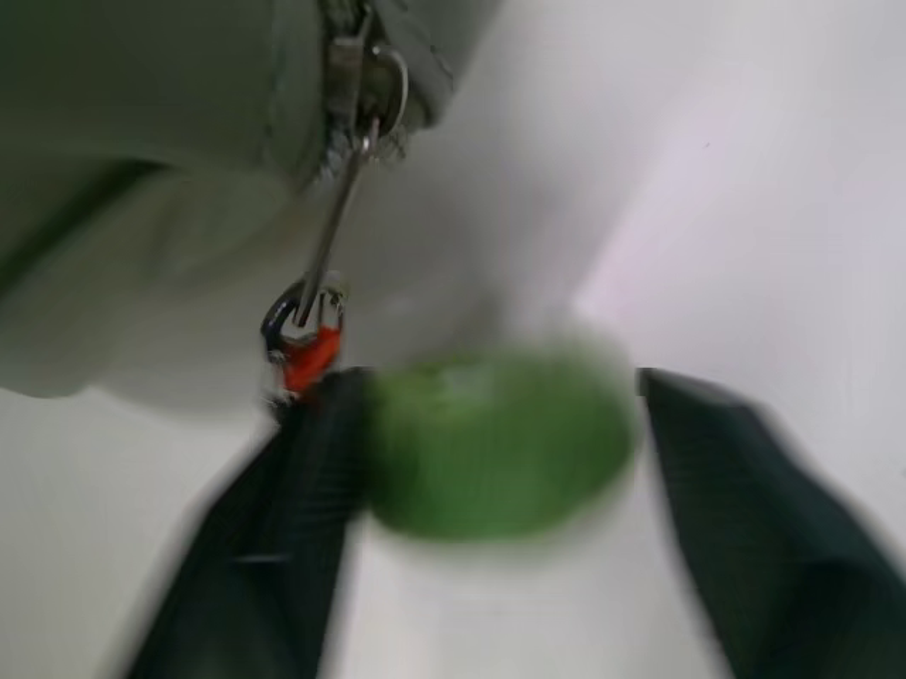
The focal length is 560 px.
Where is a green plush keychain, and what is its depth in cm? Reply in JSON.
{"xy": [496, 446], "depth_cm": 8.7}
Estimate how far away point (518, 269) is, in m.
0.158
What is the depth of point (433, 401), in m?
0.091
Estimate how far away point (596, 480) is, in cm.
8.9
